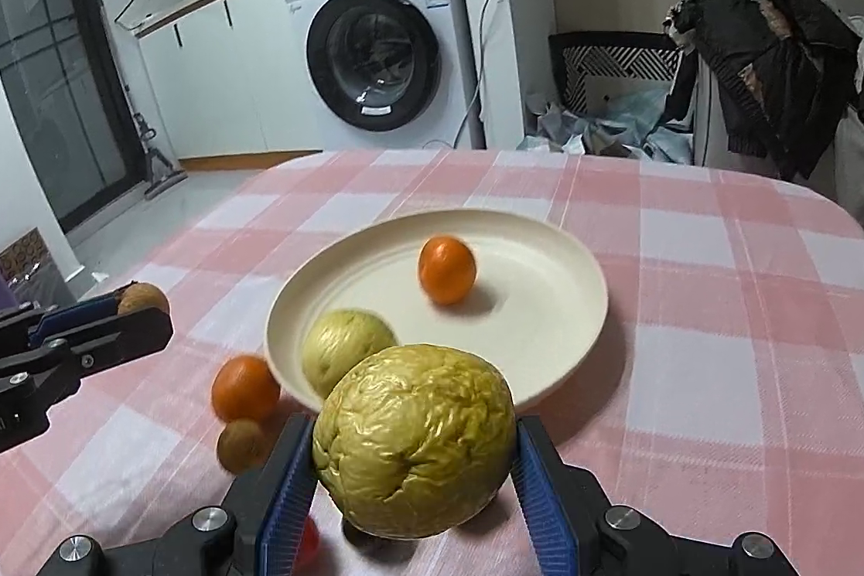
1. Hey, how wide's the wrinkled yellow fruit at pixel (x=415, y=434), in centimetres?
4.5 cm
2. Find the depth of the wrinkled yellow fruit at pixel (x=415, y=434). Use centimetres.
9.3 cm
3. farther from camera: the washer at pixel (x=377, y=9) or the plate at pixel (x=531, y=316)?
the washer
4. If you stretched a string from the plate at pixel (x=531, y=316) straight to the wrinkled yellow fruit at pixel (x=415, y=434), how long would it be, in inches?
7.4 in
